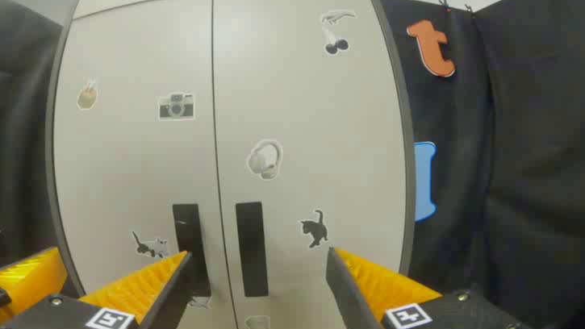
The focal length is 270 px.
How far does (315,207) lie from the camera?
0.962 ft

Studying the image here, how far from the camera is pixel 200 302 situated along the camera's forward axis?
27.5cm

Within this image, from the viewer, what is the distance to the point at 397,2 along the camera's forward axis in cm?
74.2

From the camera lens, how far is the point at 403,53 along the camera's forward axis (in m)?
0.738

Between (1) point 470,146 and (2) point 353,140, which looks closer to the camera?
(2) point 353,140

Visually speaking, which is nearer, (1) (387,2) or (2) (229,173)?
(2) (229,173)

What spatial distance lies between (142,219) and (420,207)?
783mm

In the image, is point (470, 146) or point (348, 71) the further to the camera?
point (470, 146)

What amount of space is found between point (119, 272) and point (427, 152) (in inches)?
33.31

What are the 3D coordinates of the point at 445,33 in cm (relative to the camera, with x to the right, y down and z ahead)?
(60.2, -53.7, 73.5)

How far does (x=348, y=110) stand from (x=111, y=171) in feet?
0.980

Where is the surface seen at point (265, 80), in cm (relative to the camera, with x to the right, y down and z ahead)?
(-2.9, -11.0, 28.3)

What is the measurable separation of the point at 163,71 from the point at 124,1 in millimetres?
175

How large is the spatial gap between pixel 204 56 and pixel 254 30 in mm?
75

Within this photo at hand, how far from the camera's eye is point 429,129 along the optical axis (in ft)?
2.448

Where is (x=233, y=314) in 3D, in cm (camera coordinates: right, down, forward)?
(-6.9, 22.7, 28.3)

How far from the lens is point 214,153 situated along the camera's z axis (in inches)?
10.83

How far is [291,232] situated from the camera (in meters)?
0.290

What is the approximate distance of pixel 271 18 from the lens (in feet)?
0.930

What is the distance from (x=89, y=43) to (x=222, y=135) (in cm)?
25.9

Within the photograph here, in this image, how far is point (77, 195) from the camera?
0.811ft
